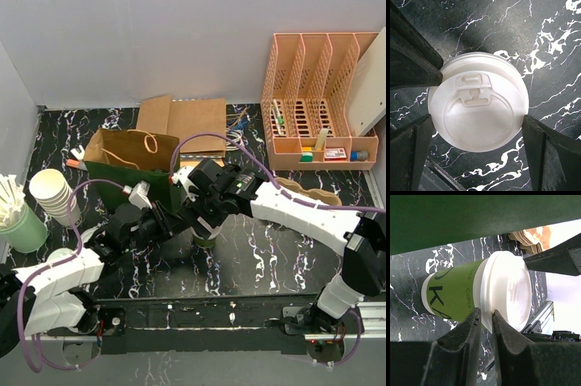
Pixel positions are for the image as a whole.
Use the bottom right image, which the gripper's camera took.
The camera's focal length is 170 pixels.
Q: How far off is the cup near (x=454, y=296) from whoever took this picture?
A: That's 17.0 centimetres.
Q: Which is closer to where the photo was taken from, the surface at (x=459, y=246) or the surface at (x=393, y=330)?
A: I'd say the surface at (x=393, y=330).
Q: Check whether the distance from the camera to the surface at (x=535, y=251) is below 60 centimetres.
A: yep
Q: Distance from the cup near (x=454, y=296) to the surface at (x=393, y=330)?
A: 8.3 centimetres or so.
Q: How far is the surface at (x=443, y=266) to the surface at (x=481, y=251)?
A: approx 10.2 centimetres
Q: What depth does the camera see the surface at (x=481, y=251) at?
A: Maybe 32.7 centimetres.
Q: Depth of the surface at (x=452, y=326) from the viewer?
A: Looks like 26.5 centimetres.
